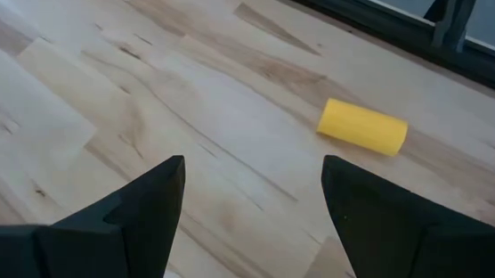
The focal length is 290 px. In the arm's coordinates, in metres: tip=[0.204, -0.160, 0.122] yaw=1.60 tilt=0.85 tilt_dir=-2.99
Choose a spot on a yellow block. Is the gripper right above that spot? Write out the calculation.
Yellow block: pixel (362, 126)
Going straight down, the gripper lands at: (264, 220)
Error right in the picture: about 0.081 m
Error up in the picture: about 0.065 m
Picture right, in the arm's axes = (cos(yaw), sin(yaw)) = (cos(1.60), sin(1.60)) = (-0.029, 1.000)
Picture up, in the arm's axes = (-sin(yaw), cos(yaw)) = (-1.000, -0.029)
Move = error right * picture right + error up * picture up = 0.081 * (-0.029, 1.000) + 0.065 * (-1.000, -0.029) = (-0.067, 0.079) m
Goal = tip + move = (0.204, -0.160) + (-0.067, 0.079) = (0.137, -0.081) m
Length of the move = sqrt((-0.067)^2 + 0.079^2) = 0.104 m
Lined up (within 0.02 m)? 0.104 >= 0.02, so no
